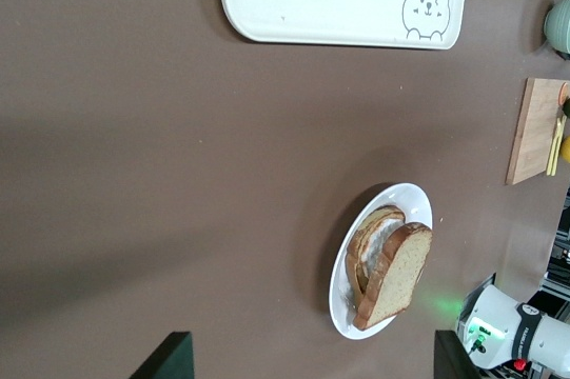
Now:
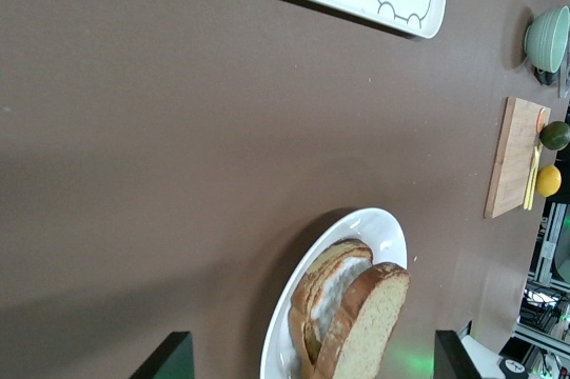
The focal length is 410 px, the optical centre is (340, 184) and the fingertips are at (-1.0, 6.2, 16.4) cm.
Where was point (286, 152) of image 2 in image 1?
[342, 147]
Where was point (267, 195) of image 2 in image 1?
[330, 177]
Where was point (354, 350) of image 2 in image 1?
[391, 283]
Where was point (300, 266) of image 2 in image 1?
[354, 225]
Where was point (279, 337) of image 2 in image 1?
[339, 275]
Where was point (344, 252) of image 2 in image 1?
[383, 215]
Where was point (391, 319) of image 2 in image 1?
[419, 263]
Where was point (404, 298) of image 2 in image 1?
[428, 248]
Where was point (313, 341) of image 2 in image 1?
[363, 277]
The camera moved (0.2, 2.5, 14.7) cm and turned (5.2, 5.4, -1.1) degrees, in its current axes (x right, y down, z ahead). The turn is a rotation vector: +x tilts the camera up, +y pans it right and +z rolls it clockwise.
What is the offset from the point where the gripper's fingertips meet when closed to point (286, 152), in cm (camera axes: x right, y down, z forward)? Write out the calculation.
In image 1: (342, 147)
Lens distortion: small
Corrected for the turn = (342, 147) rotated by (-5.2, -5.4, 1.1) degrees = (304, 184)
Shift in y = 184 − 152 = 32 px
Pixels from centre = 184 − 184 = 0 px
Depth = (focal length × move down − pixels from centre × move ahead) / shift = (410 × 2.5 − 0 × 14.7) / 32 = (1025 − 0) / 32 = 1025 / 32 = 32.0 cm
Right of the camera = (x − centre x) × depth / focal length = (286 − 340) × 32.0 / 410 = -4.2 cm
Down from the camera = (y − centre y) × depth / focal length = (152 − 184) × 32.0 / 410 = -2.5 cm
From the fingertips = (right, down, depth) − fingertips = (-4.2, -2.5, 32.0) − (-1.0, 6.2, 16.4) = (-3.2, -8.7, 15.6) cm
Is that point where the fingertips would close? no
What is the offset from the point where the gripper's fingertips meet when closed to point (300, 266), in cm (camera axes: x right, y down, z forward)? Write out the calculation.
In image 1: (354, 225)
Lens distortion: small
Corrected for the turn = (354, 225) rotated by (-5.2, -5.4, 1.1) degrees = (314, 263)
Shift in x = 314 − 300 = 14 px
Pixels from centre = 314 − 340 = -26 px
Depth = (focal length × move right − pixels from centre × move ahead) / shift = (410 × 0.2 − (-26) × 14.7) / 14 = (82 − (-382.2)) / 14 = 464.2 / 14 = 33.2 cm
Right of the camera = (x − centre x) × depth / focal length = (300 − 340) × 33.2 / 410 = -3.2 cm
Down from the camera = (y − centre y) × depth / focal length = (266 − 184) × 33.2 / 410 = 6.6 cm
From the fingertips = (right, down, depth) − fingertips = (-3.2, 6.6, 33.2) − (-1.0, 6.2, 16.4) = (-2.2, 0.4, 16.8) cm
Is that point where the fingertips would close? no
